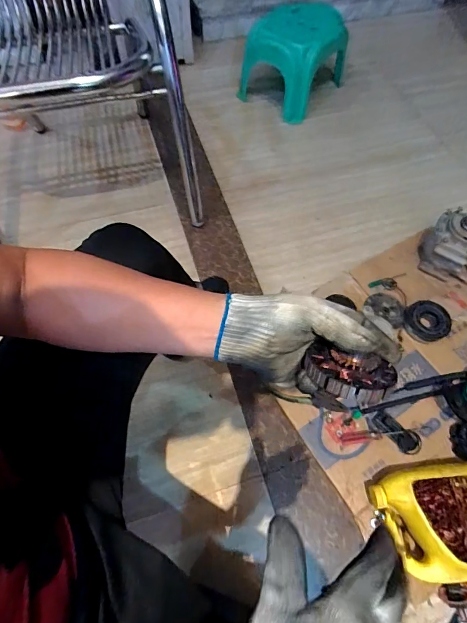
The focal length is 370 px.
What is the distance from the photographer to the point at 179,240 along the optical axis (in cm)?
105.5

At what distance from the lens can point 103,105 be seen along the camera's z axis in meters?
1.26

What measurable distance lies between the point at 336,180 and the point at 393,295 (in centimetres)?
46.1

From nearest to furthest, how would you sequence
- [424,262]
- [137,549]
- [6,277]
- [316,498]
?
[6,277] → [137,549] → [316,498] → [424,262]

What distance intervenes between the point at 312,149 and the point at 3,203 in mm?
995

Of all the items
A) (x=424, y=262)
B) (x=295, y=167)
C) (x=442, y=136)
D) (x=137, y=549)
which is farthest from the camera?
(x=442, y=136)

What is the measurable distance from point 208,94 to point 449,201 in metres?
0.92

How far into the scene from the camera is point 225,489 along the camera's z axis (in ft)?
2.48

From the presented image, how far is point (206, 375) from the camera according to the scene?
34.17 inches

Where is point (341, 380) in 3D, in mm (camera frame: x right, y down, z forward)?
(88, 56, 298)

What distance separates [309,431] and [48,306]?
639 millimetres

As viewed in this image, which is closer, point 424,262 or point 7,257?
point 7,257

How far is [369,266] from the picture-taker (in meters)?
0.98

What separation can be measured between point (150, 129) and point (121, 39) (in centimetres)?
31.7

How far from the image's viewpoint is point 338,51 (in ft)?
4.34

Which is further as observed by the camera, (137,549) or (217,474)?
(217,474)

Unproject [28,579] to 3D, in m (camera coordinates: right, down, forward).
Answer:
(-0.183, 0.239, 0.331)

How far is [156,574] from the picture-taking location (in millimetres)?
421

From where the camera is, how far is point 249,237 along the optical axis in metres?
1.08

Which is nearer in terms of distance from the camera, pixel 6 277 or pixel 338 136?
pixel 6 277

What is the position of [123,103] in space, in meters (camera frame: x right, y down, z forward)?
(-0.374, -0.708, 1.250)

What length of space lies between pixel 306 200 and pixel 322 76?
0.67 meters

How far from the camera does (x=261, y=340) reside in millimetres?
320
